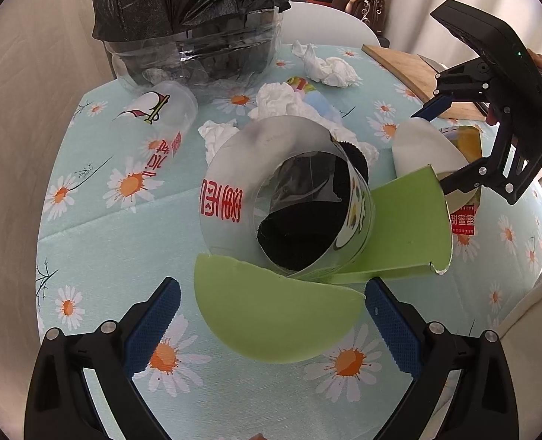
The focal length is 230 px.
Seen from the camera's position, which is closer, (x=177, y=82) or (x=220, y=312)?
(x=220, y=312)

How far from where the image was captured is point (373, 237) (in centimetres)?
13.4

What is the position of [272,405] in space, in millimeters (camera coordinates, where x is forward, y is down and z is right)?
(118, 127, 1)

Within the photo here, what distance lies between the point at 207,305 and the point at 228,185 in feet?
0.222

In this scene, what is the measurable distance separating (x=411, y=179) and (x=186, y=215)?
169 mm

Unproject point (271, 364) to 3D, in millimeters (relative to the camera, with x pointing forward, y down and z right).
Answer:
(133, 98, 0)

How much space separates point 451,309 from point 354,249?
0.152 m

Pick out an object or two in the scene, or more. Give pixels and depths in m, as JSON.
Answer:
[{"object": "black bag", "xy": [194, 29], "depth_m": 0.138}, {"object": "flattened light-green paper cup", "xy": [276, 323], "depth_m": 0.072}, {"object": "daisy-printed pale-blue tablecloth", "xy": [86, 241], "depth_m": 0.159}]

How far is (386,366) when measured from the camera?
13.2cm

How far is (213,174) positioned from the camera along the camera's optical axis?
0.366ft

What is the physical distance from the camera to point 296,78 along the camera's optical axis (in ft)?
0.638

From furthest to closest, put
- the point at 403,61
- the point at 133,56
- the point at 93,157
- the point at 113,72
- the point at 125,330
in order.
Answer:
1. the point at 113,72
2. the point at 403,61
3. the point at 93,157
4. the point at 133,56
5. the point at 125,330

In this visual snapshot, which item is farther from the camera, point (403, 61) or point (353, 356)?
point (403, 61)

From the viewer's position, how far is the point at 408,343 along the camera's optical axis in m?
0.064

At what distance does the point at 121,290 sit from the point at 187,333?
2.48 inches

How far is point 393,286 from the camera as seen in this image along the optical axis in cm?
16.1

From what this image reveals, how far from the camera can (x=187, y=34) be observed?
0.466 feet

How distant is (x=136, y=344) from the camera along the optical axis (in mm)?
63
